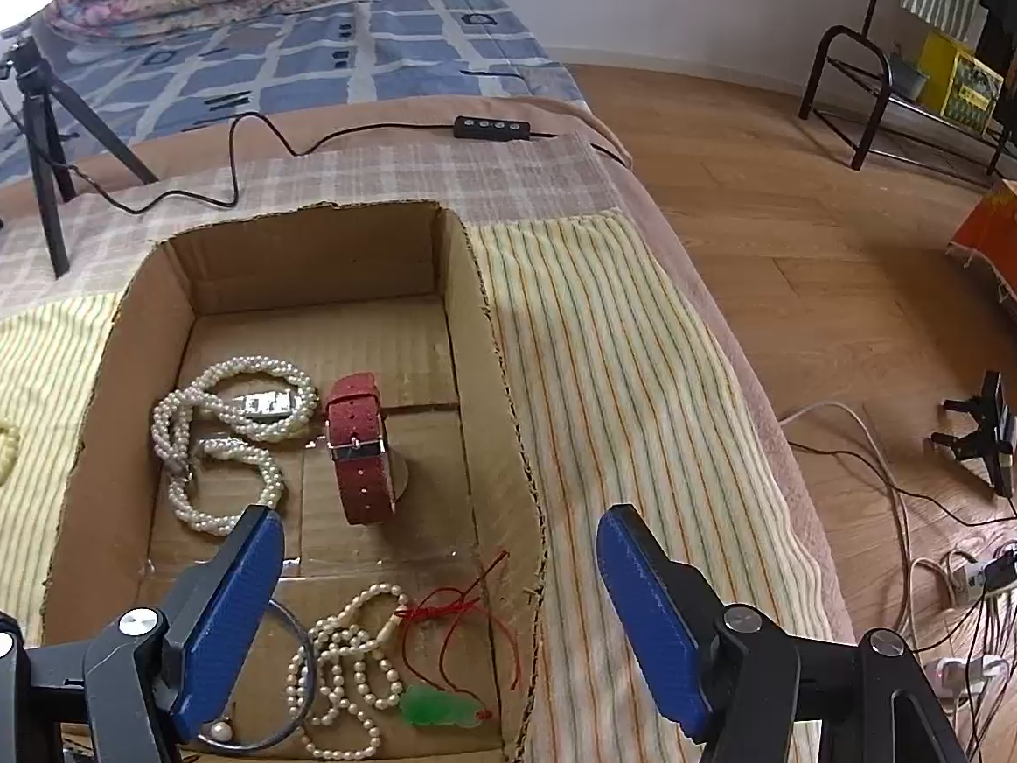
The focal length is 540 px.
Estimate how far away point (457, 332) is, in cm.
26.8
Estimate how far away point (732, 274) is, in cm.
83.4
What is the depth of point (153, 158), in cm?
46.0
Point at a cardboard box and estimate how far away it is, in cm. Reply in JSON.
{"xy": [337, 292], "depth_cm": 30.5}
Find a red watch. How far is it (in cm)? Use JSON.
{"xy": [356, 435], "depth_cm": 19.2}
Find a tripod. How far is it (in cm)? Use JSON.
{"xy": [36, 79], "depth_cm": 29.1}
